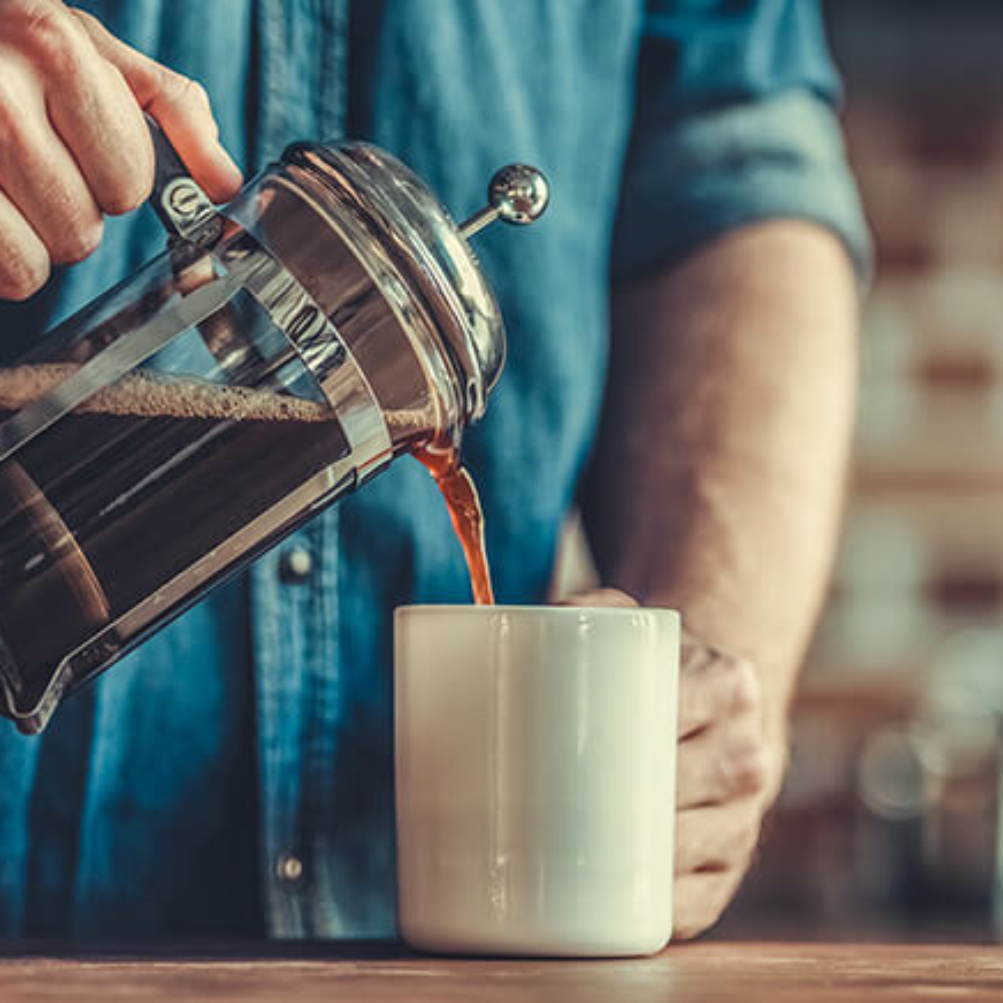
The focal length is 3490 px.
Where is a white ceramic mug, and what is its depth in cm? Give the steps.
Location: (534, 776)
Edges: (534, 610), (534, 951)
Apparent span = 951 − 610 = 341 px
Physical span ≈ 10.4 cm
Distance from the camera = focal length × physical span / apparent span = 3490 × 10.4 / 341 = 106.4 cm
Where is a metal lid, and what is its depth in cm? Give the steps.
Location: (431, 244)
Edges: (353, 141), (504, 360)
Apparent span = √((504 − 353)² + (360 − 141)²) = 266 px
Physical span ≈ 7.9 cm
Distance from the camera = focal length × physical span / apparent span = 3490 × 7.9 / 266 = 103.7 cm
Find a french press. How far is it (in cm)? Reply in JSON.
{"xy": [173, 417], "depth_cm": 103.3}
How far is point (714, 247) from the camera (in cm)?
145.7
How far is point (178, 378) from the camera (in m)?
1.035
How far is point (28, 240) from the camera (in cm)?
104.3
